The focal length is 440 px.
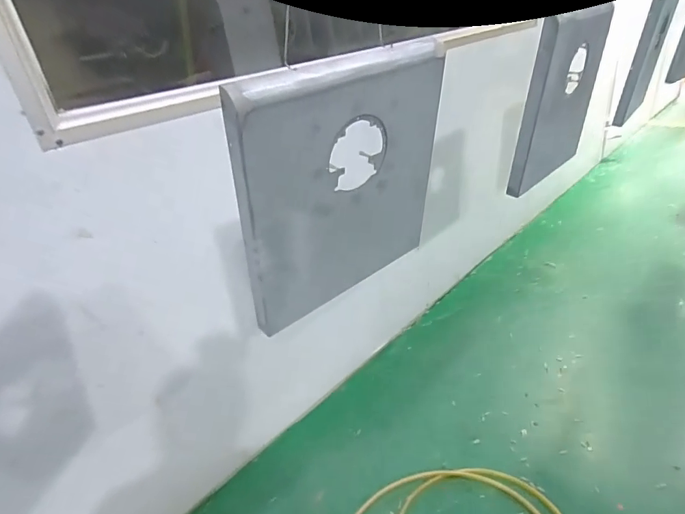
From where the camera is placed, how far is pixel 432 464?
1.248 metres

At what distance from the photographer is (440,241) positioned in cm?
177.6

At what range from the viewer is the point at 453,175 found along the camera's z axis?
5.547 ft

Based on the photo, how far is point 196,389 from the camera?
1.132 meters

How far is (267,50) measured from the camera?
2.280 m

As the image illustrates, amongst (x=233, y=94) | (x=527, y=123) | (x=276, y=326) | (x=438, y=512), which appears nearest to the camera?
(x=233, y=94)

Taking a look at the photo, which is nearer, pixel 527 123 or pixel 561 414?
pixel 527 123

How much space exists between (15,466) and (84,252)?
1.411ft

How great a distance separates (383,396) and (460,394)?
0.253 metres

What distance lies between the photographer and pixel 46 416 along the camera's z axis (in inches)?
36.12

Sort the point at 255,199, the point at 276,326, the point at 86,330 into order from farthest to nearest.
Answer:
the point at 86,330 → the point at 276,326 → the point at 255,199

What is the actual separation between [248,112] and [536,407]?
51.25 inches

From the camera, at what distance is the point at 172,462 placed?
1116mm

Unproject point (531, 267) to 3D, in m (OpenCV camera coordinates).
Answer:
(0.906, 0.047, 2.080)

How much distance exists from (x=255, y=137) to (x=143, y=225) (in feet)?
2.135

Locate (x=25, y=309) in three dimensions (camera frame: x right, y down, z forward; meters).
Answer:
(-0.582, 0.096, 0.857)

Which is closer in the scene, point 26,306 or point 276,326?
point 276,326

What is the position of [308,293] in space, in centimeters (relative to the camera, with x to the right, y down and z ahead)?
(-4.6, 5.0, 62.6)

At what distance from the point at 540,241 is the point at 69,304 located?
82.20 inches

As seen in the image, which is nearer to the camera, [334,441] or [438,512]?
[438,512]

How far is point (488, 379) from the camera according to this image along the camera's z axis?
1.508 metres

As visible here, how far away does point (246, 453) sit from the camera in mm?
1276

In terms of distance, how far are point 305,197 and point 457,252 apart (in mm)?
1456
